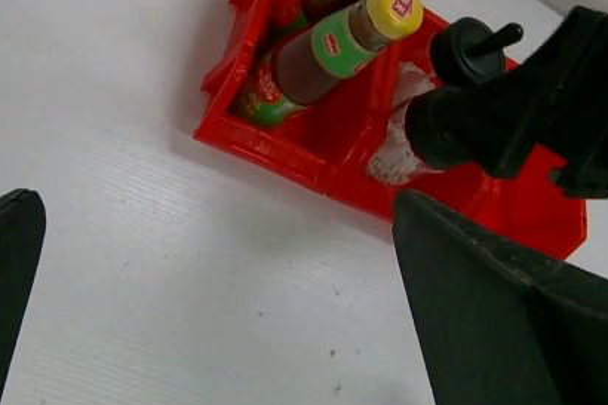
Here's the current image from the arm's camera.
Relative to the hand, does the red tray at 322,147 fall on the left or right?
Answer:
right
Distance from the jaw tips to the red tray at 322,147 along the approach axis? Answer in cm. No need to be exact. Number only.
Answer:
21
